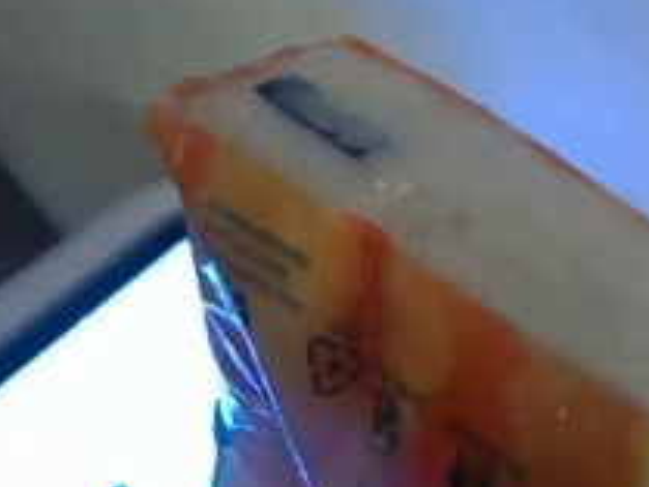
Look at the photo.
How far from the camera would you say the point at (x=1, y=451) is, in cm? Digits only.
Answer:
18.1
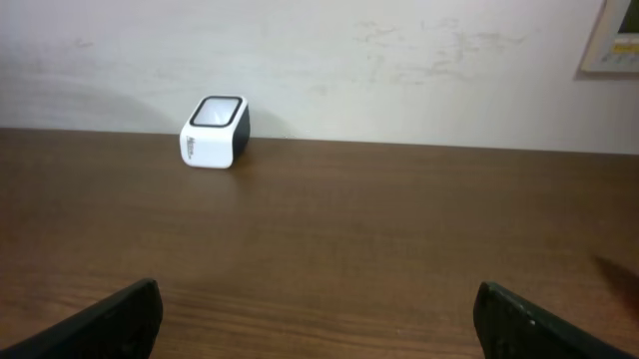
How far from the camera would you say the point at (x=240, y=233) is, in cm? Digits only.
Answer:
39.2
